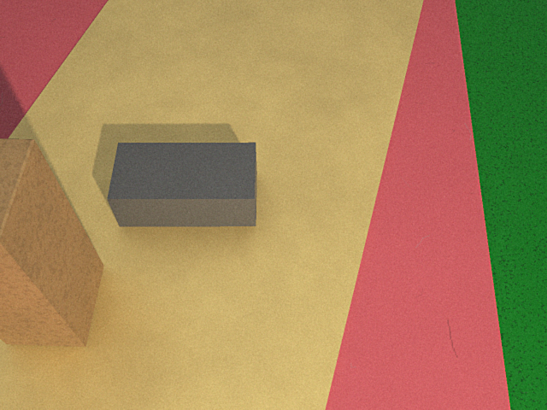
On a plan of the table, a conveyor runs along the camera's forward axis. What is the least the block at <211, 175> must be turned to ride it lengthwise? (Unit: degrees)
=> 90
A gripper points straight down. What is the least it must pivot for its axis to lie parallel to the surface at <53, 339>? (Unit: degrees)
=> 0
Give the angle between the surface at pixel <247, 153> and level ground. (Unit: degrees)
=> 0
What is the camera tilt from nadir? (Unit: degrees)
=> 33
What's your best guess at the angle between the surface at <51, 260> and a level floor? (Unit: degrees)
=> 90
